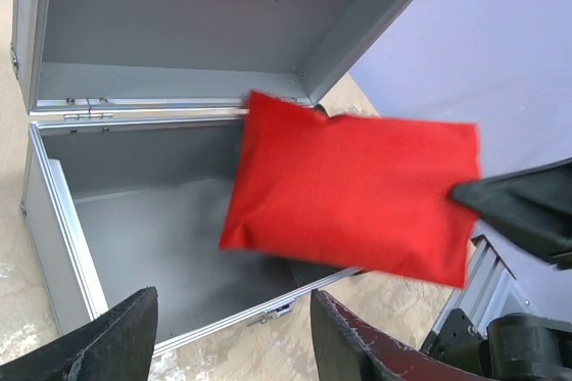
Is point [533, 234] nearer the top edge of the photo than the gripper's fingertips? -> yes
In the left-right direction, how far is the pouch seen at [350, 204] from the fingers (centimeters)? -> right by 8.1
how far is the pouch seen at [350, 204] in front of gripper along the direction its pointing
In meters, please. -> 0.132
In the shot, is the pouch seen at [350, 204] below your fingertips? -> no
